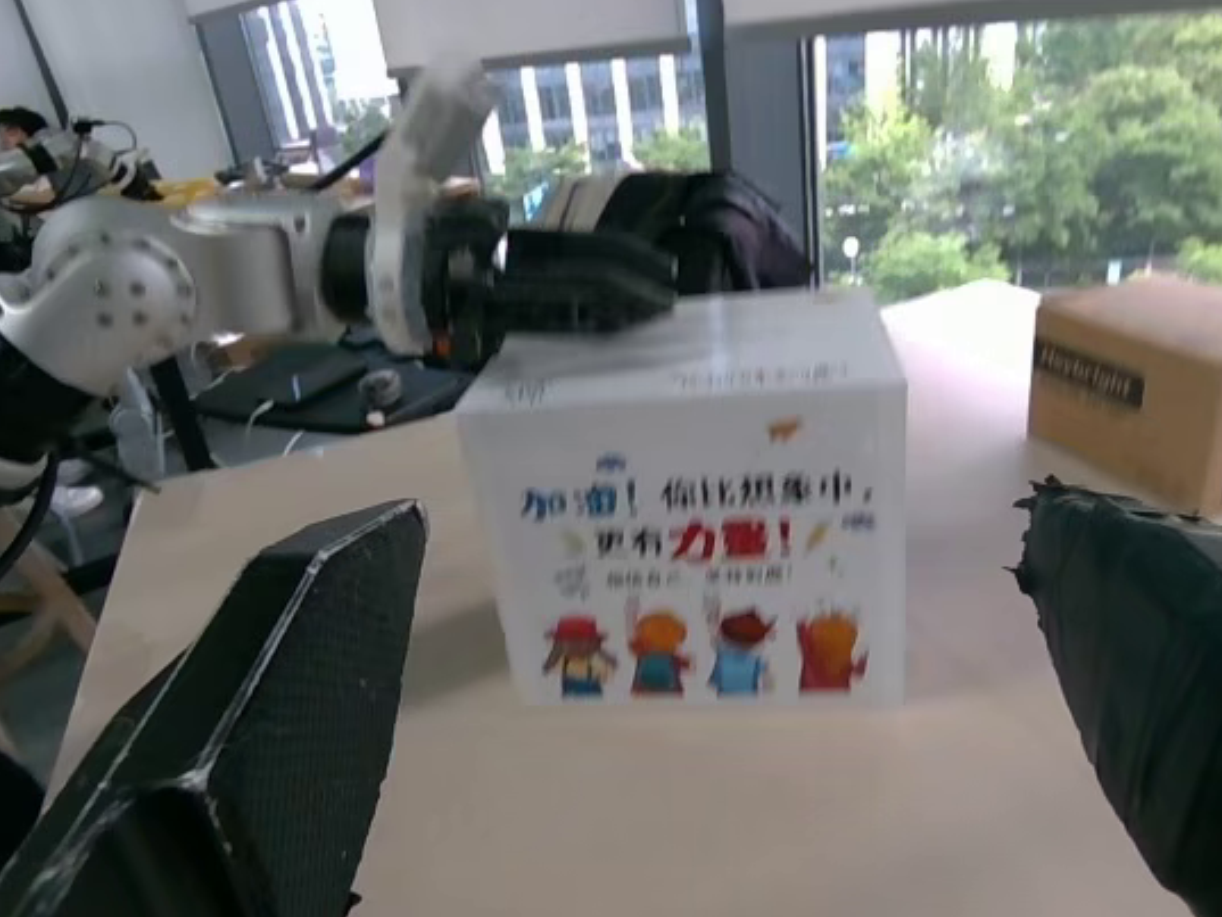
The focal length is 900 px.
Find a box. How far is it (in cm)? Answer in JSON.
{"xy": [683, 508], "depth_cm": 33.3}
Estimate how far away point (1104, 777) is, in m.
0.085
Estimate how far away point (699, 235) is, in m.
0.944
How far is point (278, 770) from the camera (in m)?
0.066
